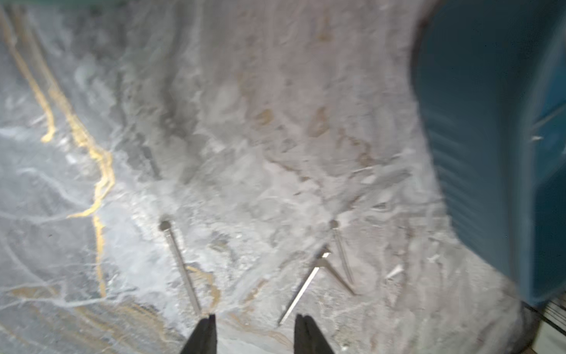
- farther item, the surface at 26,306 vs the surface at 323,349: surface at 26,306
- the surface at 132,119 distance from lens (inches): 4
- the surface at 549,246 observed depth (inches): 9
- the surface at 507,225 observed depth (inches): 6
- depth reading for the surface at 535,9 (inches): 4
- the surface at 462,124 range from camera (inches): 5
